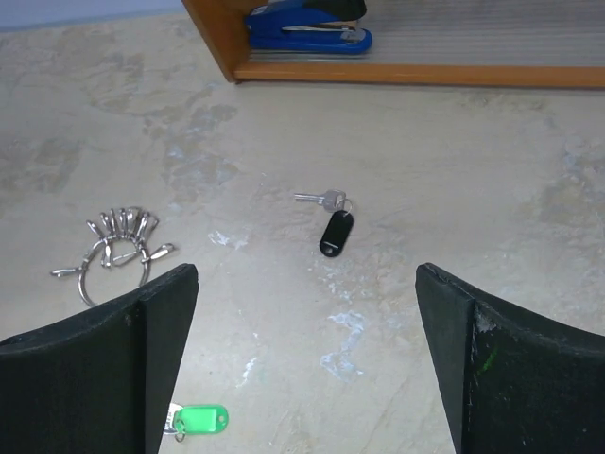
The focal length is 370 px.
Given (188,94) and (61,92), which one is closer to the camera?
(188,94)

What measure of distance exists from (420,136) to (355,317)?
7.70 inches

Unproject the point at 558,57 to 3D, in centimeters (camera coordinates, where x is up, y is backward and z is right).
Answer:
(18.1, -38.0, 25.8)

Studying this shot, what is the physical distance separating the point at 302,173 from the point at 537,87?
25.5 cm

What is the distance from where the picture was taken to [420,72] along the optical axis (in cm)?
38.7

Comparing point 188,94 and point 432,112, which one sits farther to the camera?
point 188,94

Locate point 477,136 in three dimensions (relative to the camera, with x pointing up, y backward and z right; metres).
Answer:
(0.095, -0.368, 0.169)

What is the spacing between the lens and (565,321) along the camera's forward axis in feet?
0.969

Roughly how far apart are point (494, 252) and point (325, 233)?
15.3cm

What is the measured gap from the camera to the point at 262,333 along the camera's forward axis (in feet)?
1.127

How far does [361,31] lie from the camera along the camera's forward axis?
0.418 meters

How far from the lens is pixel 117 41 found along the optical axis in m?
0.545

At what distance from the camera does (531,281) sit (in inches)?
12.25

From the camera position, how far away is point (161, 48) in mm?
518

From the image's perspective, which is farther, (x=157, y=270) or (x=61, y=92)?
(x=61, y=92)

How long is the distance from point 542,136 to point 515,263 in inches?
5.22

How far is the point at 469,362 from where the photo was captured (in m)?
0.102
